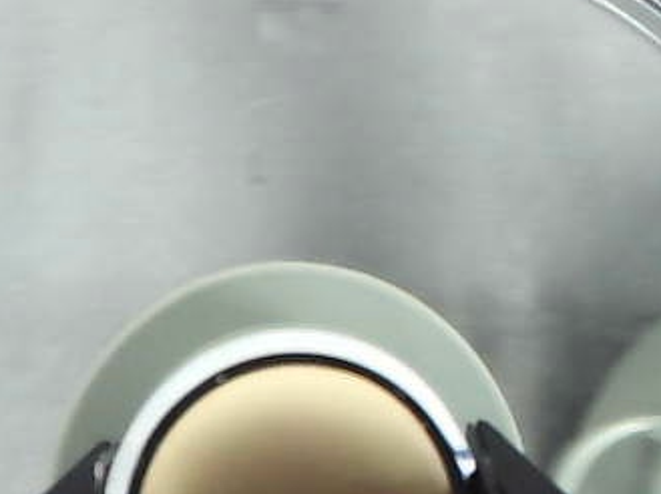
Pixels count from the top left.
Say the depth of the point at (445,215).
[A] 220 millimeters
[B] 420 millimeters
[B] 420 millimeters
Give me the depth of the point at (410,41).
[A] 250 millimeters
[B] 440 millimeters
[B] 440 millimeters
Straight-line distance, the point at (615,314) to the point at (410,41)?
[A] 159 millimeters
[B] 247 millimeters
[A] 159 millimeters
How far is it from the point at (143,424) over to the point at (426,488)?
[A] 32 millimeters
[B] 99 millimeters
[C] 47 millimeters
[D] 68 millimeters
[A] 32 millimeters
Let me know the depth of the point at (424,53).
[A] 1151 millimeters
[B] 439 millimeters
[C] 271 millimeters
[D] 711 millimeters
[B] 439 millimeters
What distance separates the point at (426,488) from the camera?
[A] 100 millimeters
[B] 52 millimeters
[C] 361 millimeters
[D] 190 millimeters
[A] 100 millimeters
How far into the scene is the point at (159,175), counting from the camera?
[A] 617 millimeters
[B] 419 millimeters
[B] 419 millimeters
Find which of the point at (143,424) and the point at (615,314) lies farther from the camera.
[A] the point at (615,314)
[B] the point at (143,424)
[A] the point at (615,314)
